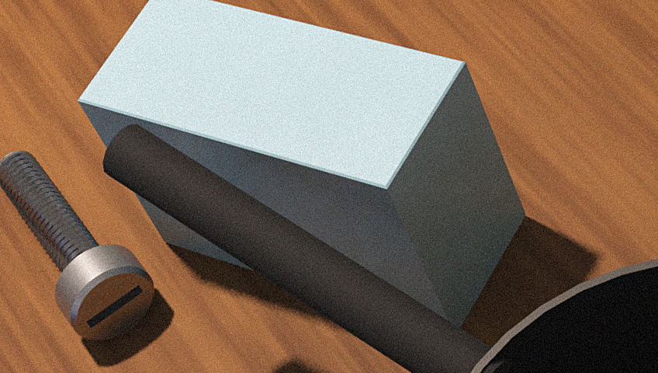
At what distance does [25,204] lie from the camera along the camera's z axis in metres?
0.93

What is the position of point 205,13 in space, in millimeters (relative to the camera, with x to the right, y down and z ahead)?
(-49, -68, 860)

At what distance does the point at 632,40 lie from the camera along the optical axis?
2.997 feet

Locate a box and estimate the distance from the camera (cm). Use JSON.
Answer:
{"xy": [322, 140], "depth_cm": 79.9}

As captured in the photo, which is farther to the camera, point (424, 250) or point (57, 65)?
point (57, 65)

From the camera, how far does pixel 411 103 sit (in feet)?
2.62

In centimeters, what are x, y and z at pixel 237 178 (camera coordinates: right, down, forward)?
(-3.5, -0.3, 83.4)

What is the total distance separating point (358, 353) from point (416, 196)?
9.0 cm

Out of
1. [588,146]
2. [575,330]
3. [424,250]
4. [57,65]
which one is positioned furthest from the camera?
[57,65]

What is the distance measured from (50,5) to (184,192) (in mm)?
289

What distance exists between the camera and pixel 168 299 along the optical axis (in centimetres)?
90.5

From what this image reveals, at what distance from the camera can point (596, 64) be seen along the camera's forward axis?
91.2cm

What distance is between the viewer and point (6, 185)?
940 mm

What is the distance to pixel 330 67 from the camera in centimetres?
82.1

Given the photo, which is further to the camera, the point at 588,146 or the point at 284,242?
the point at 588,146

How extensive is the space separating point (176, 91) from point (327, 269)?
125 millimetres

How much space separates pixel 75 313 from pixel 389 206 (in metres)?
0.16

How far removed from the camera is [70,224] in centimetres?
91.2
